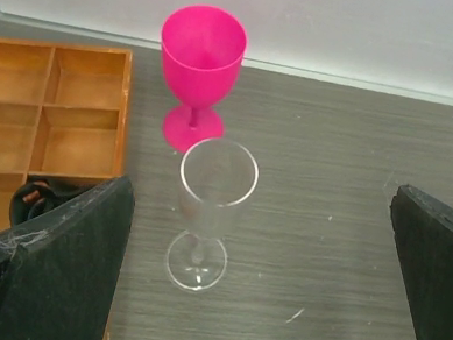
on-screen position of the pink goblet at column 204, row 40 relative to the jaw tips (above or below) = above
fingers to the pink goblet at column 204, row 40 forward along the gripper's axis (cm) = 31.0
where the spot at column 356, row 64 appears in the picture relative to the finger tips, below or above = above
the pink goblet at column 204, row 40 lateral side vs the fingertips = left
